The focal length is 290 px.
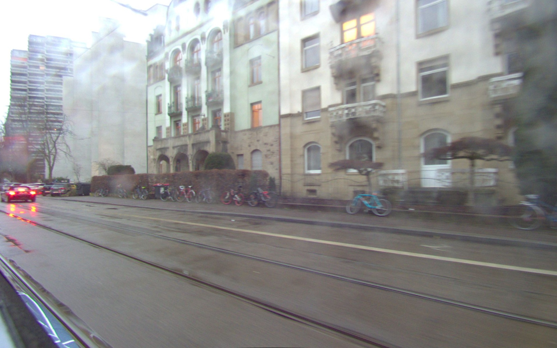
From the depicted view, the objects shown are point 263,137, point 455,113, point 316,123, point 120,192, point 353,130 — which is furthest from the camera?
point 120,192

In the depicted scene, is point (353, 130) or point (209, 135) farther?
point (209, 135)

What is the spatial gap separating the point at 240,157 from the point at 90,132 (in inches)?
1723

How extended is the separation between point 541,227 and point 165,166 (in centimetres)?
3022

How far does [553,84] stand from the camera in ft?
26.2

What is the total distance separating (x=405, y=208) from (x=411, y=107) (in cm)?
699

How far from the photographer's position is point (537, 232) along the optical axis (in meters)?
7.69

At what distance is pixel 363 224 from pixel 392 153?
319 inches

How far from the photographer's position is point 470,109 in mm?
13845

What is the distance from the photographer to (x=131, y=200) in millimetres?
22720

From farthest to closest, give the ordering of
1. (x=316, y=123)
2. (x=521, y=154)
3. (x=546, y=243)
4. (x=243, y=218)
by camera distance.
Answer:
(x=316, y=123) > (x=243, y=218) > (x=521, y=154) > (x=546, y=243)

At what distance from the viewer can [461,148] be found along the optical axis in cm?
1009

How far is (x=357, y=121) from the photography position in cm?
1588

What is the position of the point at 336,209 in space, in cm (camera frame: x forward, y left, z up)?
(1157, -248, -142)

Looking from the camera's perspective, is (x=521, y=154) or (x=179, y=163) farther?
(x=179, y=163)

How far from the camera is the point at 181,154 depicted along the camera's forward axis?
26382 millimetres

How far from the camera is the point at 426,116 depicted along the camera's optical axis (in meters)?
15.1

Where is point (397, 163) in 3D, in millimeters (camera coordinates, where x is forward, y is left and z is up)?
(15865, -6740, 483)

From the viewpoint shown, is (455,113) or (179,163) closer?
(455,113)

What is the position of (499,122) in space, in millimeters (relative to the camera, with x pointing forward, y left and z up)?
(12414, -9654, 2088)

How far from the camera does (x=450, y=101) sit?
47.3ft

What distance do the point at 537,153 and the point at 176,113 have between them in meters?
28.5

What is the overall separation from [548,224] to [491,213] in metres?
1.45
